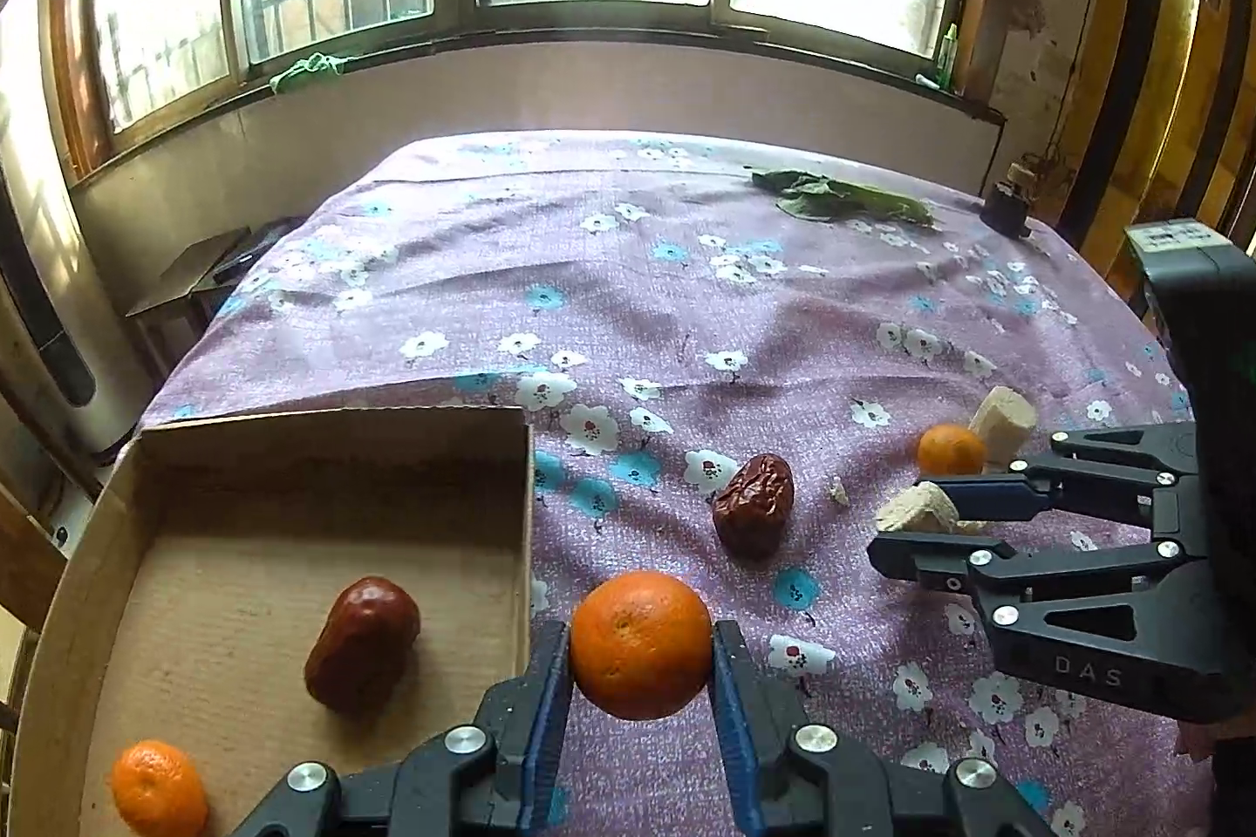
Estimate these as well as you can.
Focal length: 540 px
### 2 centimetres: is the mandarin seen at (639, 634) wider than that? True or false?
true

